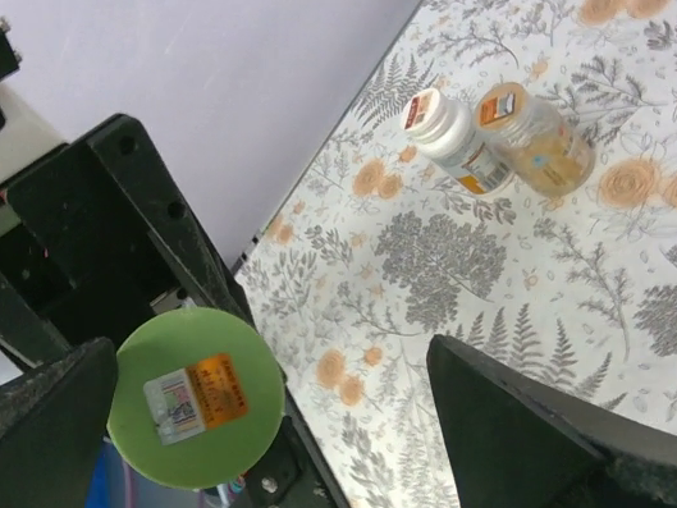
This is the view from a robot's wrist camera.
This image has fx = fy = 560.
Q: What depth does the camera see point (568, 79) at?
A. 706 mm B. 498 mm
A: B
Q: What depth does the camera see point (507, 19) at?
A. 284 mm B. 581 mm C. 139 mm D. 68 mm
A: B
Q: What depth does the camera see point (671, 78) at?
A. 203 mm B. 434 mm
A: B
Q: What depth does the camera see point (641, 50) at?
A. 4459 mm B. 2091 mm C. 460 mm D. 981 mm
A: C
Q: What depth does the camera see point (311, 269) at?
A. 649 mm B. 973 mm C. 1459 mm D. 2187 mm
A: A
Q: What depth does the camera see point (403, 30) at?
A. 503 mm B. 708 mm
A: B
